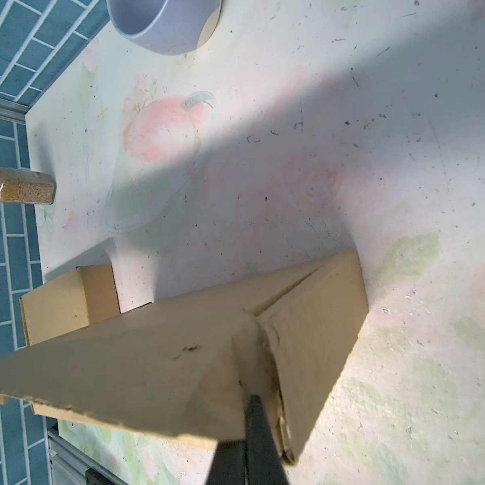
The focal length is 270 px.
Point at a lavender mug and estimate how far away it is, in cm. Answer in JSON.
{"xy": [162, 20], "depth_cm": 25.1}
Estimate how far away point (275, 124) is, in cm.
27.2
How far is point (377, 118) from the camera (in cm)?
22.0
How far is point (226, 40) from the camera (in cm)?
29.9
